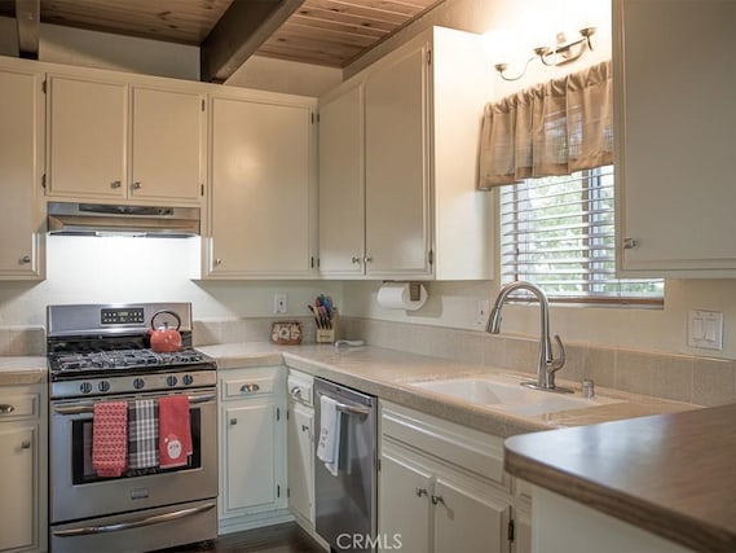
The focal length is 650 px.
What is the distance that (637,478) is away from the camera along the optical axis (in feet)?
3.06

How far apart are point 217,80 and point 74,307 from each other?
1.41 m

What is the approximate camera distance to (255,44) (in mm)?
2996

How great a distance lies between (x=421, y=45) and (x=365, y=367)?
136cm

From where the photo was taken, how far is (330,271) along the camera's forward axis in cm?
359

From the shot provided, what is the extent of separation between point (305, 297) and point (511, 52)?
6.61ft

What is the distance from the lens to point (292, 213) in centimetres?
366

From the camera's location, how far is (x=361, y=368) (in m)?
2.71

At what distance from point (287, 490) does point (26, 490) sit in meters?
1.17

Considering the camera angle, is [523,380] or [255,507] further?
[255,507]

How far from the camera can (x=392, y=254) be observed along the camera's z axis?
2938 mm

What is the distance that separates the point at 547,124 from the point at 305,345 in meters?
1.94

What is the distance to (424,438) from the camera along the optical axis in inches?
83.1

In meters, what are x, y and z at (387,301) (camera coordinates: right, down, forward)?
(0.10, 0.12, 3.18)

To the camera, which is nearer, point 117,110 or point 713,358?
point 713,358

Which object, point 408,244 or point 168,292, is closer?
point 408,244

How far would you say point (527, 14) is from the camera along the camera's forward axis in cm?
253

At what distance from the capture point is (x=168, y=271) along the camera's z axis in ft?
11.9

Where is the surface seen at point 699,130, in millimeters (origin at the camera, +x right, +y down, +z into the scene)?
(799, -353, 1553)

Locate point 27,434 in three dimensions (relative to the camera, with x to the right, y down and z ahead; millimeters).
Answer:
(-1428, 663, 2763)

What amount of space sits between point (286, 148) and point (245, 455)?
166 centimetres

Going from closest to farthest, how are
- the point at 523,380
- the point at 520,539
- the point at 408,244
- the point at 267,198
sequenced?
the point at 520,539 → the point at 523,380 → the point at 408,244 → the point at 267,198

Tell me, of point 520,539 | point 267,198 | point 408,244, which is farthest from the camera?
point 267,198
